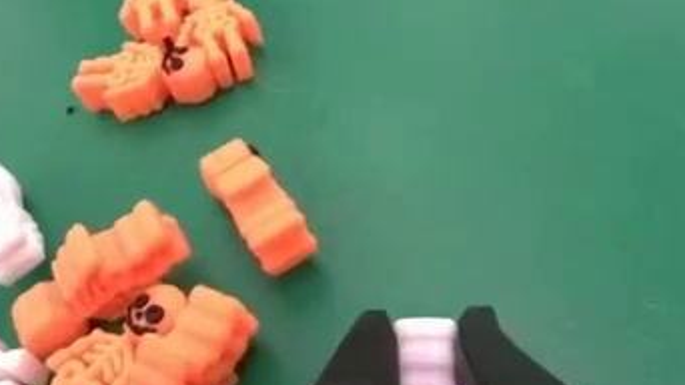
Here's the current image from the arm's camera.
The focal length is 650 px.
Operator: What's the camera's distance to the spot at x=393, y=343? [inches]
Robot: 3.6
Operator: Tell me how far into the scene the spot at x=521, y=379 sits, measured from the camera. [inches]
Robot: 3.0
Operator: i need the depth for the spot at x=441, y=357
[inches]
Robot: 3.6
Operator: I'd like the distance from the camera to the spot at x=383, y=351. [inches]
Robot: 3.4
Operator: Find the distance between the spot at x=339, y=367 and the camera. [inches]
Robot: 3.2
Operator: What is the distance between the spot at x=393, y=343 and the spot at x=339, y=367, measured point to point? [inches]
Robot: 0.5
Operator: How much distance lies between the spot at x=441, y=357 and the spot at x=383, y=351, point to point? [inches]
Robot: 0.4
